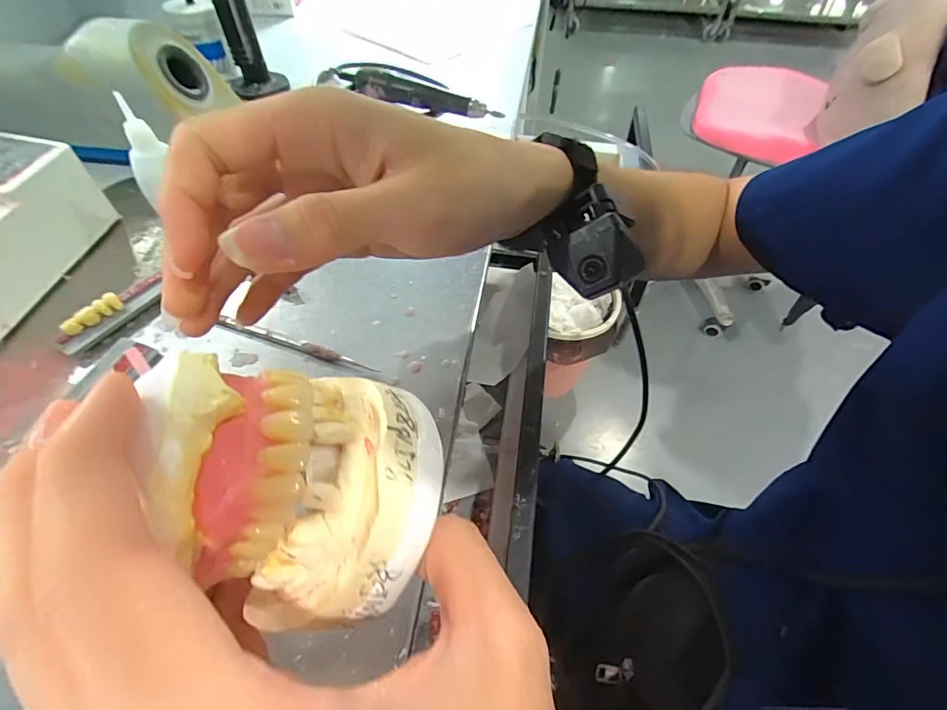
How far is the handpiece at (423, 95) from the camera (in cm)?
47.2
